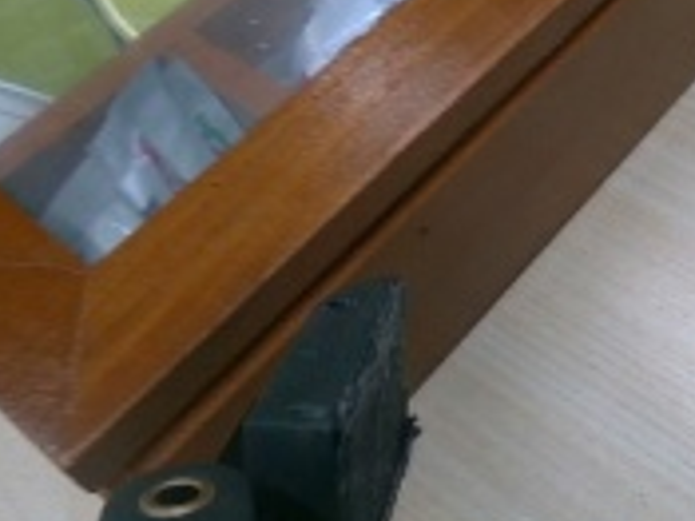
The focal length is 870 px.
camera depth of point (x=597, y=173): 19 cm
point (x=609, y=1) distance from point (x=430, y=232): 6 cm
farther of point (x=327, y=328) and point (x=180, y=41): point (x=180, y=41)
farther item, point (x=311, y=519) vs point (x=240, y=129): point (x=240, y=129)
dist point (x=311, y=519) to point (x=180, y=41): 12 cm
